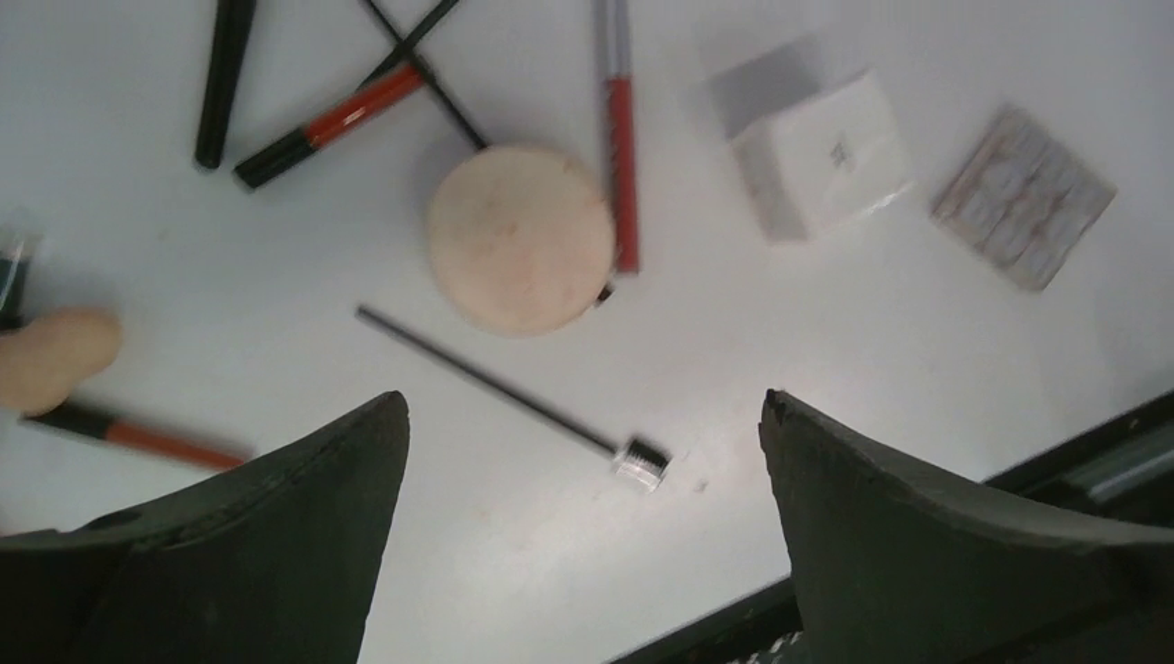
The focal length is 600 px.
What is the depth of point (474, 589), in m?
0.314
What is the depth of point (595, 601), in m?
0.321
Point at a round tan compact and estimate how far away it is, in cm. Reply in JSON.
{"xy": [521, 240], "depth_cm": 27.3}
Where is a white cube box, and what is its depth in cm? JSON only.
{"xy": [821, 154], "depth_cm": 25.4}
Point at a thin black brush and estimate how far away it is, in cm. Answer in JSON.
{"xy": [514, 394], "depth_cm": 30.2}
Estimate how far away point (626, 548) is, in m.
0.319
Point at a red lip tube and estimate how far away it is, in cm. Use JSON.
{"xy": [620, 132], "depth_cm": 28.1}
